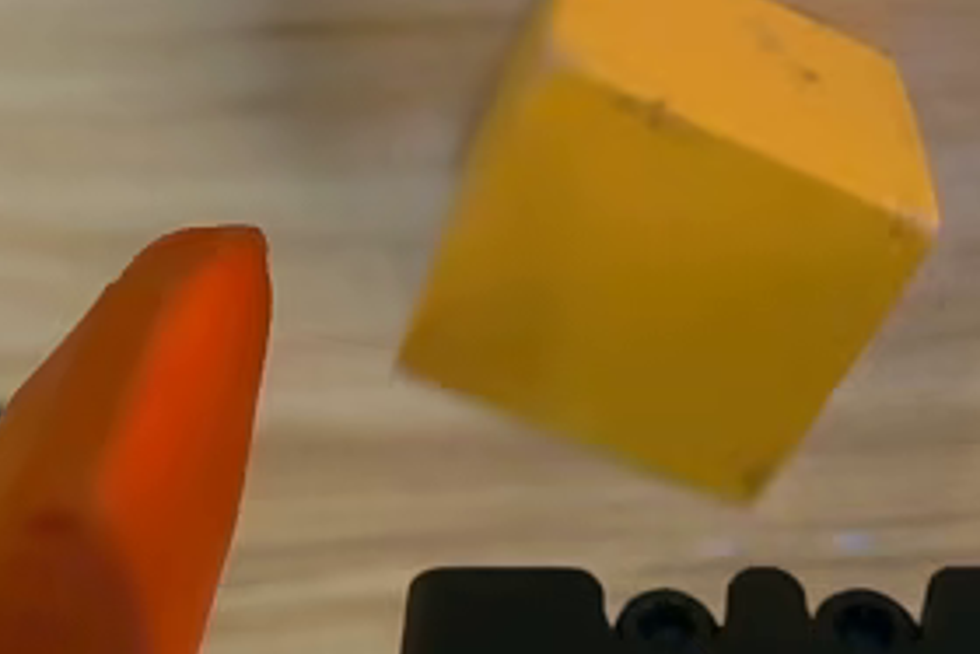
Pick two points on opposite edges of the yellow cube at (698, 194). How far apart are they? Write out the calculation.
Real size ≈ 5.2 cm
Opposite edges: (589, 442), (784, 4)
Size in pixels = sqrt((784 - 589)^2 + (442 - 4)^2) = 479 px
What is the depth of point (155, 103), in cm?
16.6
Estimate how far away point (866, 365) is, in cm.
17.8
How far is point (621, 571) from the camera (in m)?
0.20
